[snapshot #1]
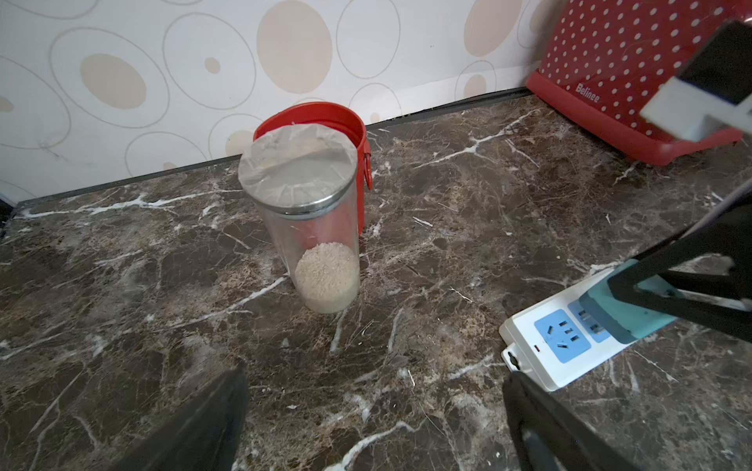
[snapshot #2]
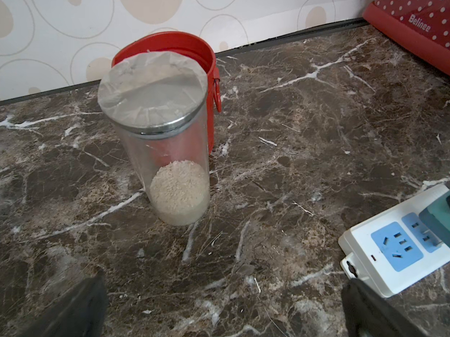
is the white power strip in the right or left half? right
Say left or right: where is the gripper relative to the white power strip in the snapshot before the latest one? left
